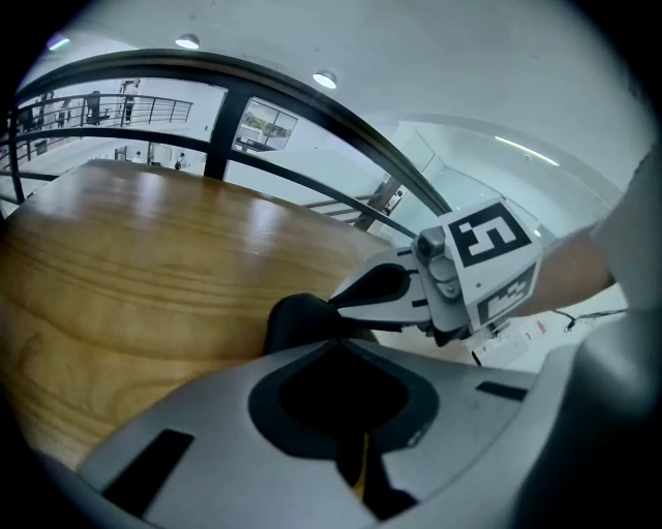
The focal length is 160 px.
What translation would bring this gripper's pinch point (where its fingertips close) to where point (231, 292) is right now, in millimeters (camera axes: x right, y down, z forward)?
(-115, -23, 38)

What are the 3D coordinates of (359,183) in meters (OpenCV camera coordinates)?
(0.378, -1.125, 2.011)

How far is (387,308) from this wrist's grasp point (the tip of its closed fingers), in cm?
5.1

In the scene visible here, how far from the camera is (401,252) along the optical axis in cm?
16.7

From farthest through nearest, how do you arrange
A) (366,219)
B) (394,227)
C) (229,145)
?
(366,219) → (394,227) → (229,145)

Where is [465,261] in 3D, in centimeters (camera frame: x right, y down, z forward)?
(9.6, -0.2, 9.2)

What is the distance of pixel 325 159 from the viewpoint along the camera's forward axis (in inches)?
65.82

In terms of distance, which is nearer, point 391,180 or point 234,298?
point 234,298

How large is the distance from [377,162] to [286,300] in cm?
51.5

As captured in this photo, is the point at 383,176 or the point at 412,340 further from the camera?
the point at 383,176

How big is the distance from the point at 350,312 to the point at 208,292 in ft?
0.48

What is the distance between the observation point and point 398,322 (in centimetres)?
12.5

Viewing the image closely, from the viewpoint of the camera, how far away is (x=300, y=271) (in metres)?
0.23

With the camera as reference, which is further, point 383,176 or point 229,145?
point 383,176

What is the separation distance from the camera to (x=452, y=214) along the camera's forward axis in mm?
119

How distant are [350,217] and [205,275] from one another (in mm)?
2286

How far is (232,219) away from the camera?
8.90 inches

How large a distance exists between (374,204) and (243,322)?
8.004 ft

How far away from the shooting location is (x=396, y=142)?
2.50m

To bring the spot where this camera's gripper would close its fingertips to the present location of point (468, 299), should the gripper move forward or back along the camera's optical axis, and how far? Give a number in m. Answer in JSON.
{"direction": "back", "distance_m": 0.031}

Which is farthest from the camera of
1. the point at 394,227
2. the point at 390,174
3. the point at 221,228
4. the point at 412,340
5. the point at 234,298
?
the point at 394,227

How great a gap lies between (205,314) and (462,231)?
236mm

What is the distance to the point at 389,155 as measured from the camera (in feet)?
1.38

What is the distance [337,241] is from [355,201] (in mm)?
266

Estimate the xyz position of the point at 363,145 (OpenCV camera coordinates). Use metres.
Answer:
(0.092, -0.349, 0.387)

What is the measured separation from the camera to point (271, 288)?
0.588 feet

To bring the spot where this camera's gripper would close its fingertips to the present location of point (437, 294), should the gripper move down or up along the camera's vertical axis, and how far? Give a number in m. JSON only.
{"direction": "up", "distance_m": 0.027}
